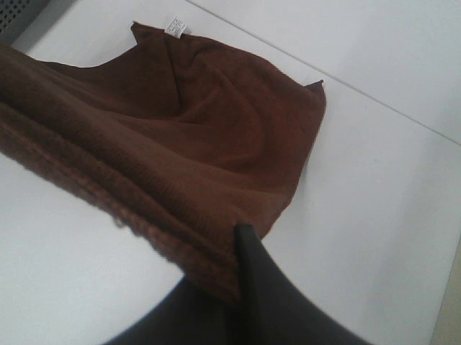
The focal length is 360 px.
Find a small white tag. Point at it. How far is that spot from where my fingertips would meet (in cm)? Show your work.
Where the fingertips would meet: pixel (231, 253), depth ≈ 12.0 cm
Small white tag: pixel (176, 26), depth ≈ 56.1 cm
Ahead = object depth - fingertip depth = 56.1 - 12.0 = 44.1 cm
Right of the fingertips ≈ -8.3 cm
Down from the fingertips ≈ -23.8 cm
Distance = √(ahead² + right² + down²) = √(44.1² + (-8.3)² + (-23.8)²) = 50.8 cm
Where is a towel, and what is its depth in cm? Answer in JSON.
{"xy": [184, 136], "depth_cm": 48.5}
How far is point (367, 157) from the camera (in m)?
0.506
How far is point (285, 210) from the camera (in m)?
0.486
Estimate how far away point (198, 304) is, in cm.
7.4
